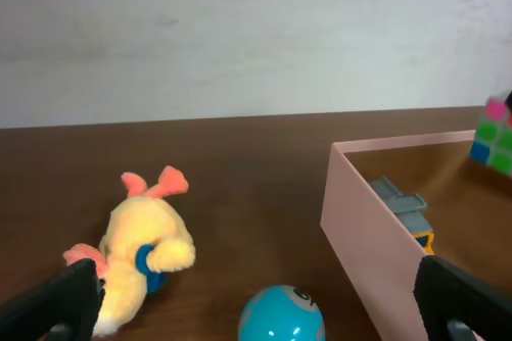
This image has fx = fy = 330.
Input: If the arm must approach the ball at (281, 315) from the side without crossing over the duck at (146, 248) in the image, should it come from the right or left?
[1] left
[2] right
Output: 2
Input: Counting the ball at (281, 315) and the duck at (146, 248), how many lie further left in the image than the duck at (146, 248): none or one?
[1] one
[2] none
Output: 2
Input: If the image is read out row by row starting from the top, is the duck at (146, 248) reached before the ball at (281, 315)?
[1] no
[2] yes
Output: 2
